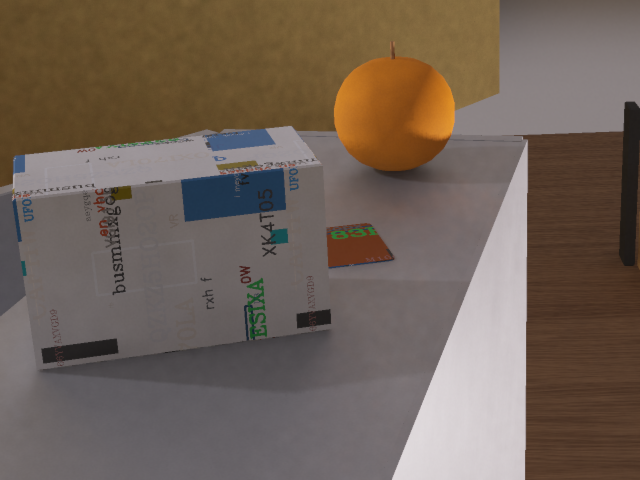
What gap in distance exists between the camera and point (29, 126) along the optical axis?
12.932 feet

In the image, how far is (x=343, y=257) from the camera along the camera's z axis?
1.993 ft

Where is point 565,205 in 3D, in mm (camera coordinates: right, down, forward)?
(877, -123, 4463)

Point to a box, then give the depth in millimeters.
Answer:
[171,245], 503 millimeters

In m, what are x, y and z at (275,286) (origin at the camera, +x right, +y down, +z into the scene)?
(-0.018, 0.019, 0.519)

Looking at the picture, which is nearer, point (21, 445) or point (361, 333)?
point (21, 445)

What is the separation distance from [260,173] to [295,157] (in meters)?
0.021

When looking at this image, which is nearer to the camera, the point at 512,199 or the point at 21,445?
the point at 21,445

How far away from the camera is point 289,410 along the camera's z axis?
467 mm

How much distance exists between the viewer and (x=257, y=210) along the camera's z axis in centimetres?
50.6

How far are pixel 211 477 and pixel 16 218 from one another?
13.5cm

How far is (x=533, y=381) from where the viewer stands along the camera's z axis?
3.217 m

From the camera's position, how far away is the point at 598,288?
3.755 m

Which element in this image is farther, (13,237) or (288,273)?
(13,237)

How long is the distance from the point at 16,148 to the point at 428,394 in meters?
3.599

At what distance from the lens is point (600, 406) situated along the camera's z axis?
3.076m

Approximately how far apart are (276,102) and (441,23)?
1.102 meters

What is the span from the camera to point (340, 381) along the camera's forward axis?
48.7 cm
